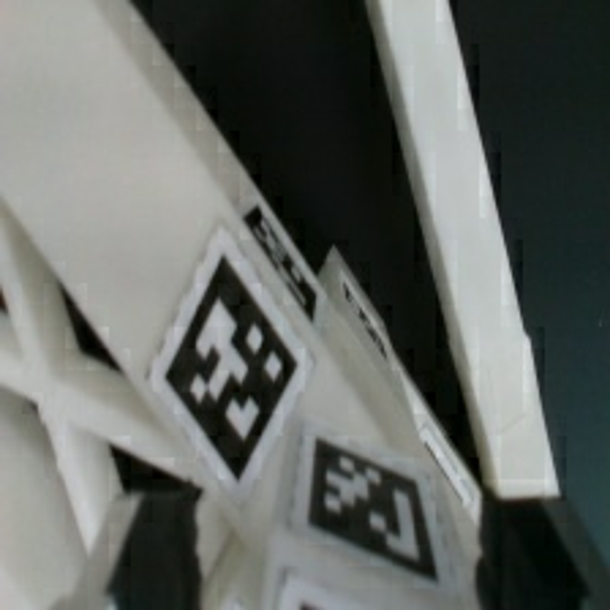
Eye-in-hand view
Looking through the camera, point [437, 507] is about 2.8 in away.
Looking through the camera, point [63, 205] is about 3.4 in away.
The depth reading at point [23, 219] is 3.4 in.
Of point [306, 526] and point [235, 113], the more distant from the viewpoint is point [235, 113].
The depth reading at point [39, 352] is 4.0 in.
